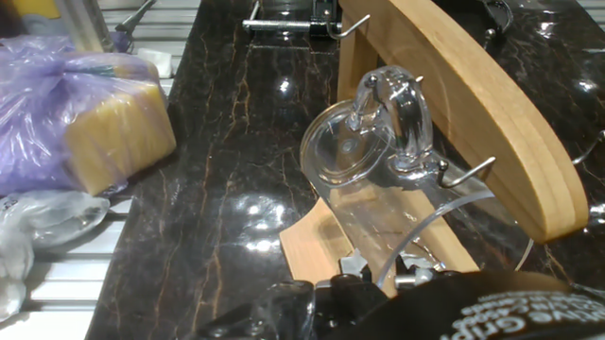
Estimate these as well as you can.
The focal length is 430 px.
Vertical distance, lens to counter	32.9 cm
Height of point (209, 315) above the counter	0.0 cm
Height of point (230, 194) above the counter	0.0 cm
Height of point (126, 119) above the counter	7.2 cm
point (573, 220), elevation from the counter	19.9 cm
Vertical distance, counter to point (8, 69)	12.2 cm
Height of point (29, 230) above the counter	3.6 cm
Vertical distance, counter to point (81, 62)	10.7 cm
